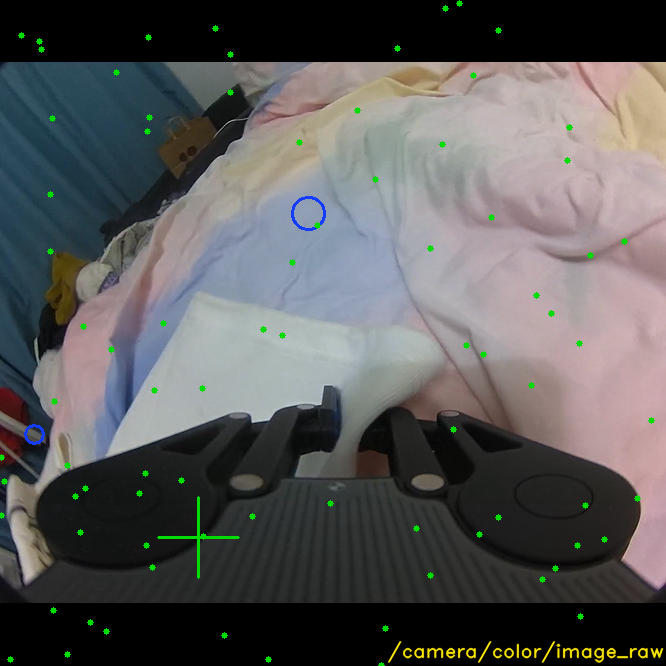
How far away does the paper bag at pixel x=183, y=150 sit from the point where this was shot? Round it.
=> Roughly 109 cm.
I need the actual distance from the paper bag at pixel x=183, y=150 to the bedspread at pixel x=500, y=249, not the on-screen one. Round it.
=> Roughly 142 cm.
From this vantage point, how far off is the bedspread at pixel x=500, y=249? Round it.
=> Roughly 16 cm.
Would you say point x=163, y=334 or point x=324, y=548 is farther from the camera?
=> Point x=163, y=334.
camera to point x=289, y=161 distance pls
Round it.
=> Roughly 33 cm.
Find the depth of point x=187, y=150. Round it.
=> Roughly 110 cm.
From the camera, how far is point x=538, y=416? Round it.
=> Roughly 11 cm.
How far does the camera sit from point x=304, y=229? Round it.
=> Roughly 27 cm.
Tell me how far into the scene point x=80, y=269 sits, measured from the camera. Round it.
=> Roughly 81 cm.
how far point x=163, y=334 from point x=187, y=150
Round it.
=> Roughly 123 cm.
